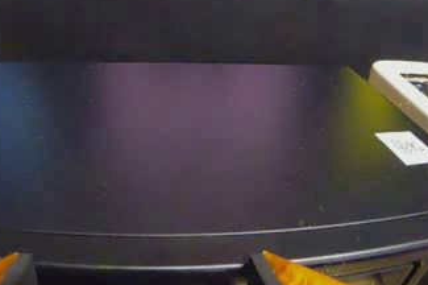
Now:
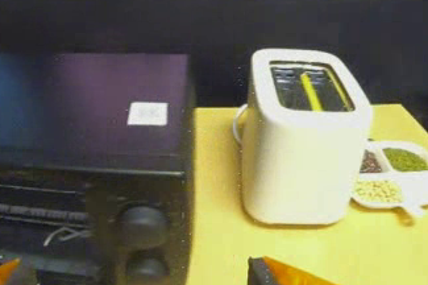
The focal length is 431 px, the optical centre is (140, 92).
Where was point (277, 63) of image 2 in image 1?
[408, 77]
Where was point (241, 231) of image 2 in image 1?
hidden
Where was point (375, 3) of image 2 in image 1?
out of view
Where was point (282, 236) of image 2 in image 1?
out of view
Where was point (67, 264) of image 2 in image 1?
out of view
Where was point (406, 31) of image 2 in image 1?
out of view
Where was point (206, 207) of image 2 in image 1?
hidden
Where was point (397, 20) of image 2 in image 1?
out of view
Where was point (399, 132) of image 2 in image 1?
out of view
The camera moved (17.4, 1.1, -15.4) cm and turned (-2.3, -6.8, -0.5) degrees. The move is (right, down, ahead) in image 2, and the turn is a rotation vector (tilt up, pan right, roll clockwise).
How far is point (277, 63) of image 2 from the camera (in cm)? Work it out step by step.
Same point in image 1: (408, 77)
Lens distortion: too large to triangulate
Depth by eye ≈ 50.1 cm
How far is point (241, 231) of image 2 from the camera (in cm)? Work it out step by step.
Same point in image 1: hidden, so can't triangulate
Depth by eye ≈ 43.5 cm
